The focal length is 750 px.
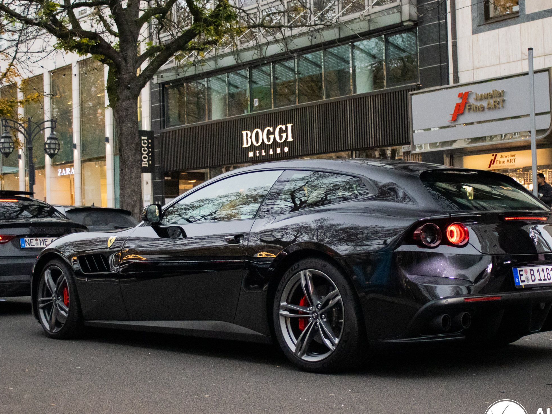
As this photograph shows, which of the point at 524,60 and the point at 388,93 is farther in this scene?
the point at 388,93

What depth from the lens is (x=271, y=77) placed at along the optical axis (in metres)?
25.0

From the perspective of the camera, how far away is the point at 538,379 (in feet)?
14.7

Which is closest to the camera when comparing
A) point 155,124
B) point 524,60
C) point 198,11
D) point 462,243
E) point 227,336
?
point 462,243

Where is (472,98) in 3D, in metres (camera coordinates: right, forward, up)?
(4.83, 18.35, 2.67)

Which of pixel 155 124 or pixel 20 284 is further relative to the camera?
pixel 155 124

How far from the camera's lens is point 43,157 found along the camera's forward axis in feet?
122

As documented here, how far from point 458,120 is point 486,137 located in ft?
2.96

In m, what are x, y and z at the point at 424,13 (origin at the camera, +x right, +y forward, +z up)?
(3.92, 19.80, 5.12)

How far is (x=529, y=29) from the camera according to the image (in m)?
17.6

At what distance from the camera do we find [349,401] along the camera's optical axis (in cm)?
411

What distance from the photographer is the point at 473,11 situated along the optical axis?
18.8m

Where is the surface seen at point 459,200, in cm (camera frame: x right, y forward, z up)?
(116, 474, 4)

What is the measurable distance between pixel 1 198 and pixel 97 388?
5.54 meters

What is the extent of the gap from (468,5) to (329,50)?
5.04 meters

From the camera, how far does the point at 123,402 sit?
434 centimetres

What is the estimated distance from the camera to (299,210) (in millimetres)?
5165

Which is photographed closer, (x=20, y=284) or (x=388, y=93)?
(x=20, y=284)

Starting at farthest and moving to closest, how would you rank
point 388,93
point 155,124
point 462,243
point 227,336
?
point 155,124 → point 388,93 → point 227,336 → point 462,243

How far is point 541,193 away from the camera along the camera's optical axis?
16.2 metres

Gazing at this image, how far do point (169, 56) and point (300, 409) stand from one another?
12433mm

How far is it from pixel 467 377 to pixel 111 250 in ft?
10.5

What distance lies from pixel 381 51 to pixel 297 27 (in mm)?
2475
